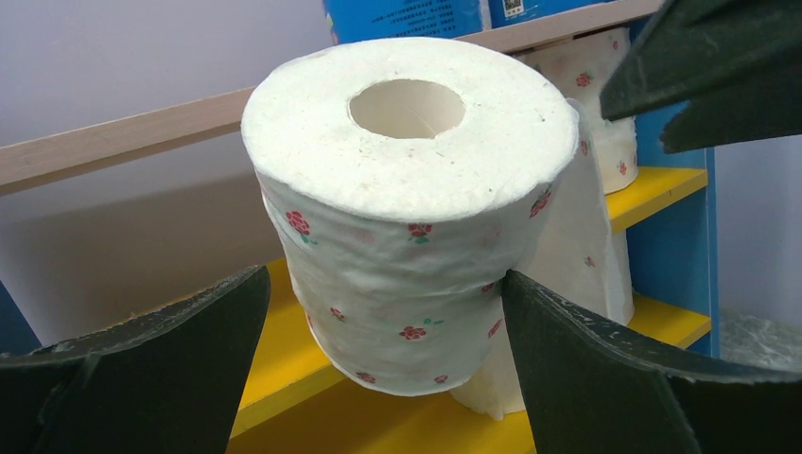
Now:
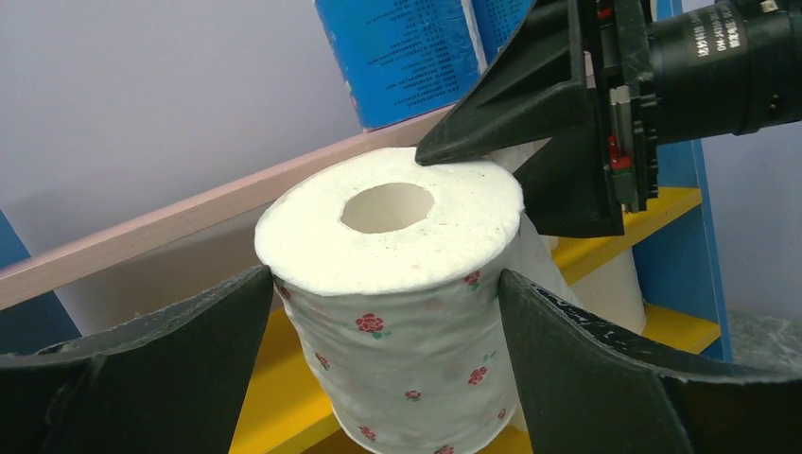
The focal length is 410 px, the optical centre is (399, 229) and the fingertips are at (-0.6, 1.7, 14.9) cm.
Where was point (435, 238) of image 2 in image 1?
[415, 166]
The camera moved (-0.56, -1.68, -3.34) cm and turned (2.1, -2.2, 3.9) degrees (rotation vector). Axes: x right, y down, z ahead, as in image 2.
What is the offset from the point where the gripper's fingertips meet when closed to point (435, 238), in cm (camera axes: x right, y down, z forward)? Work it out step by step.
In image 1: (415, 166)
Lens distortion: small
Without the rotation = (415, 166) rotated by (-2.1, 2.2, -3.9) degrees = (427, 180)
Shift in y = 180 - 238 = -58 px
Pixels from centre = 180 - 229 = -49 px
Depth = (focal length * move down - pixels from centre * move ahead) / shift = (410 * (-1.68) - (-49) * (-3.34)) / (-58) = (-688.8 - 163.66) / (-58) = -852.46 / (-58) = 14.7 cm
Right of the camera = (x - centre x) * depth / focal length = (435 - 399) * 14.7 / 410 = 1.3 cm
Down from the camera = (y - centre y) * depth / focal length = (238 - 229) * 14.7 / 410 = 0.3 cm
Offset = (right, down, depth) - fingertips = (1.3, 0.3, 14.7) - (-0.6, 1.7, 14.9) = (1.9, -1.4, -0.2) cm
Between the fingers? maybe
